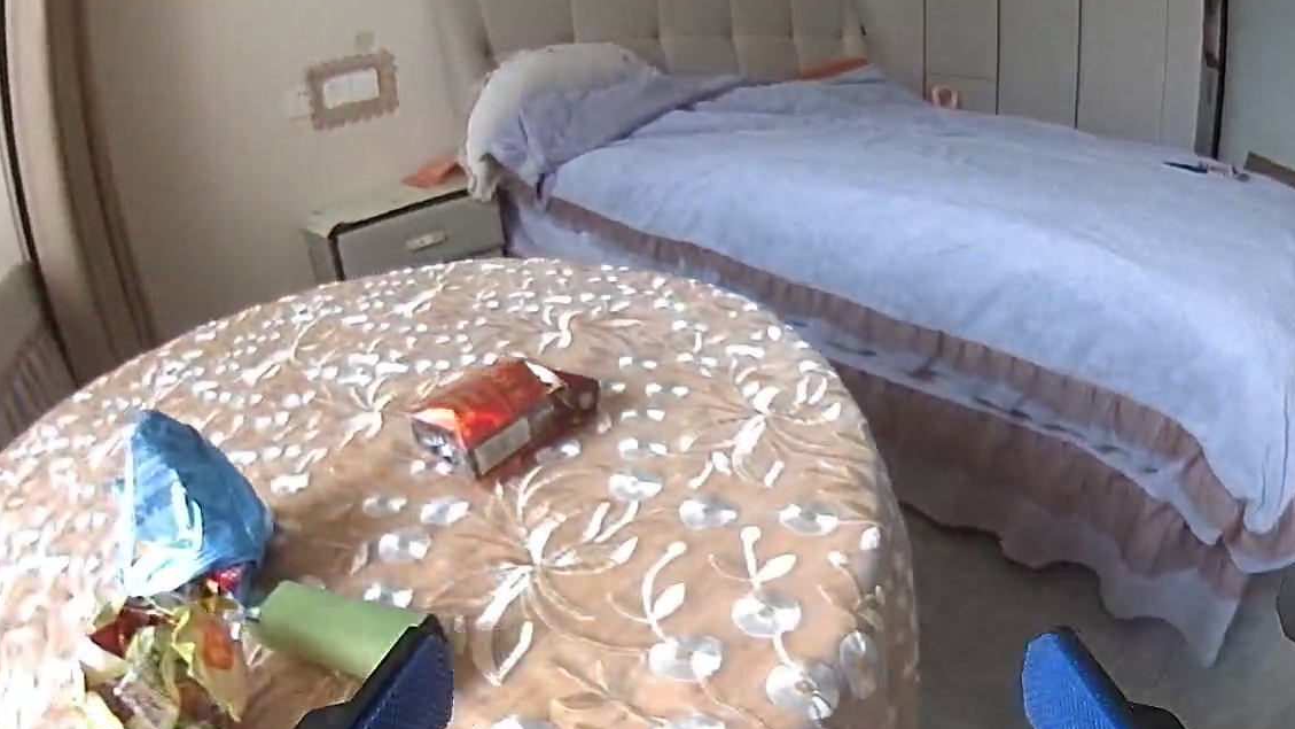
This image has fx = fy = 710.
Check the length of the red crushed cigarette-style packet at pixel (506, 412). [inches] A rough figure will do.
3 inches
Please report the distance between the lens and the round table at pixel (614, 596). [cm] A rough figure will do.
26 centimetres
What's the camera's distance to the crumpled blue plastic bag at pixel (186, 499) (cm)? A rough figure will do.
23 centimetres
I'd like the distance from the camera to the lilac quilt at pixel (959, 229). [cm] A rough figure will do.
91 centimetres
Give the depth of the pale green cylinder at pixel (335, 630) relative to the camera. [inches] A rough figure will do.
9 inches
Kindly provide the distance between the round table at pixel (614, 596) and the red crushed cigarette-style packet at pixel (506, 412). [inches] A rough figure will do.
5 inches
